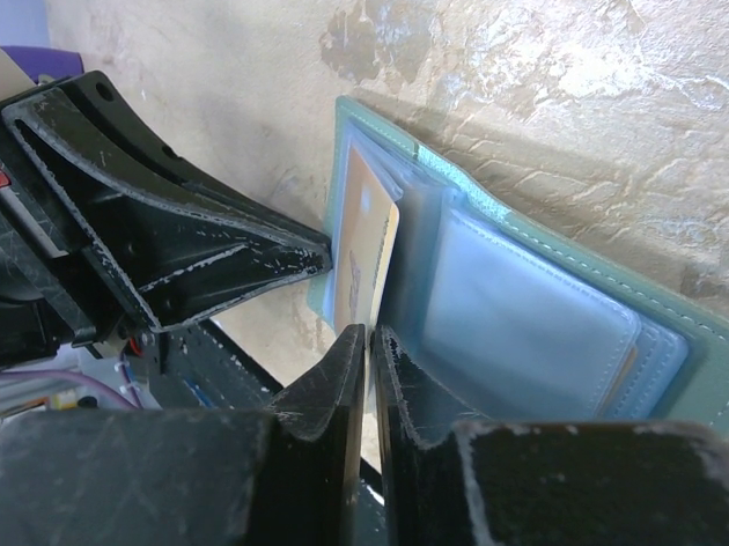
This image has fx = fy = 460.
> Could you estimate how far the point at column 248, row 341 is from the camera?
About 29.4 cm.
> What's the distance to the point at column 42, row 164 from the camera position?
About 15.4 cm.
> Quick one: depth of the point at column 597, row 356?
About 12.3 cm.
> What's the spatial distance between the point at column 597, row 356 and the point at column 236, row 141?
About 21.5 cm.
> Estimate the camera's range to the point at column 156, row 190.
About 17.0 cm.
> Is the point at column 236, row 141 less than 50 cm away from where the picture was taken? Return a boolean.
True
